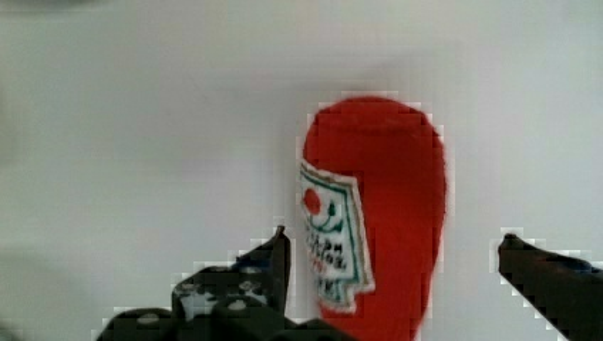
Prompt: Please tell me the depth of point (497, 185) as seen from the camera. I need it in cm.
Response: 20.3 cm

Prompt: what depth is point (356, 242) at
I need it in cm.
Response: 18.7 cm

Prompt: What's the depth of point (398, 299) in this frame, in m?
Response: 0.193 m

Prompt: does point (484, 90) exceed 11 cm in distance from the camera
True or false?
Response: true

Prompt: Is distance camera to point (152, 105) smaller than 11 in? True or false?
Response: true

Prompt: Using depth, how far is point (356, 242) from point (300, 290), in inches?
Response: 1.7 in

